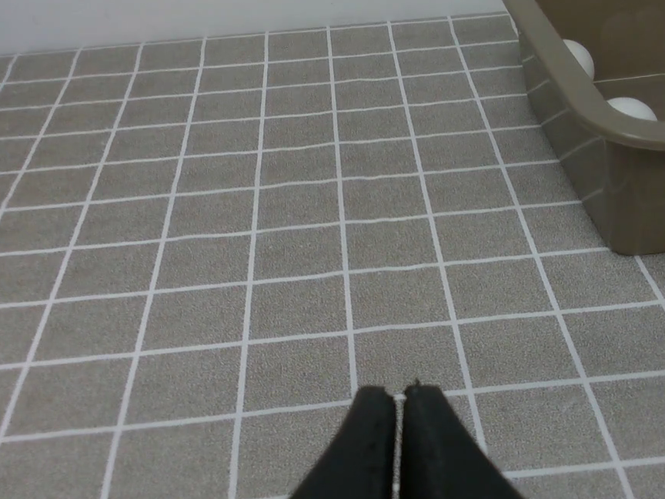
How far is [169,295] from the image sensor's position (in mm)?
339

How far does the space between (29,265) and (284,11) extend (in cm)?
30.4

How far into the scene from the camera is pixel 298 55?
52.3 centimetres

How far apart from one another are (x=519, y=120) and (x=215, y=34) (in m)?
0.270

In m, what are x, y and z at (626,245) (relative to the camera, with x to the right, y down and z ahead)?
(0.141, -0.002, 0.325)

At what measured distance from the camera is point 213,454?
26.9 cm

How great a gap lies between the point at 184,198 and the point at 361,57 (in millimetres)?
193

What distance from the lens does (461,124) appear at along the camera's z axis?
43.5cm

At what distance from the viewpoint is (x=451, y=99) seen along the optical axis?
45.9 centimetres

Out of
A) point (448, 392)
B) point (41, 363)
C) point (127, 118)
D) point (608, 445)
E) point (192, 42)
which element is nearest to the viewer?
point (608, 445)

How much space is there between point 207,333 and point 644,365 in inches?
7.50

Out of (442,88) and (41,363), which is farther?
(442,88)

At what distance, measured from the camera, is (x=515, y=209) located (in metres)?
0.367

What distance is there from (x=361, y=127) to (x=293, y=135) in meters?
0.043

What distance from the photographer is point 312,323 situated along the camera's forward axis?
317mm

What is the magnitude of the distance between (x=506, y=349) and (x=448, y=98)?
0.221 m

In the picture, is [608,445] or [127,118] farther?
[127,118]

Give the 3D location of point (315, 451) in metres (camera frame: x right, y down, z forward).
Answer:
(-0.007, 0.077, 0.266)

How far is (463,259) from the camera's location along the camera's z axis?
0.340m

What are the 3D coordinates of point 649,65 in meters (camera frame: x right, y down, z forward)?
(0.212, -0.123, 0.454)

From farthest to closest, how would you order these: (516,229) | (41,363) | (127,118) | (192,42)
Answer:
(192,42) → (127,118) → (516,229) → (41,363)

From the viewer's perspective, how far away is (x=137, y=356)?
311 mm
